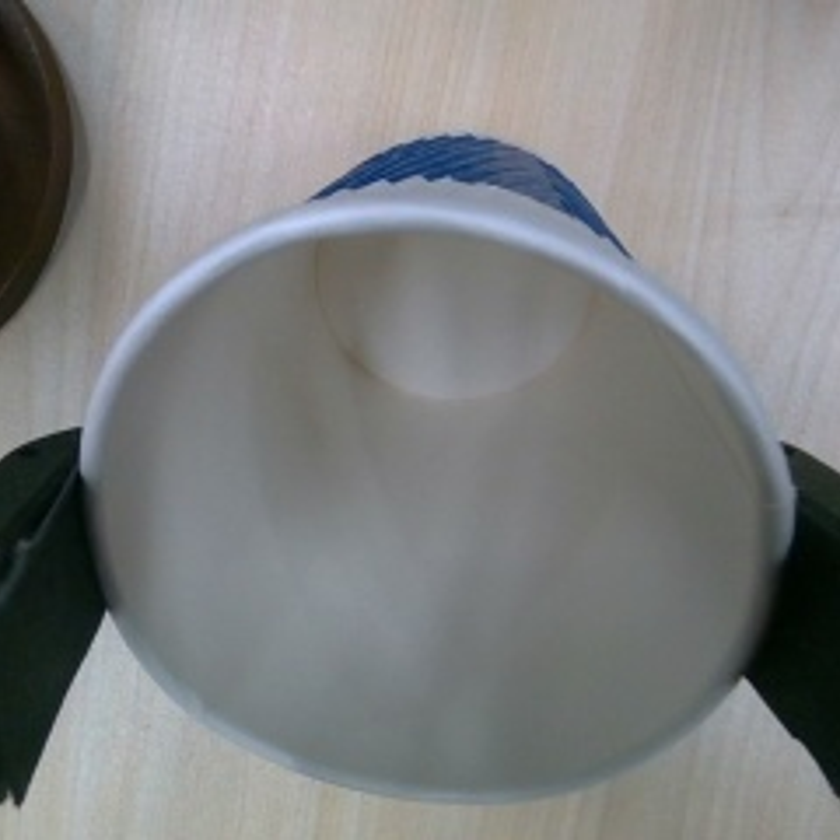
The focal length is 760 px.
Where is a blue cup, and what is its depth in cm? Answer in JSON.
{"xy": [439, 526], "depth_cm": 11.8}
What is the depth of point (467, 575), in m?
0.11
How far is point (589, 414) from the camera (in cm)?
11.4
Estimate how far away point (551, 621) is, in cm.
9.7
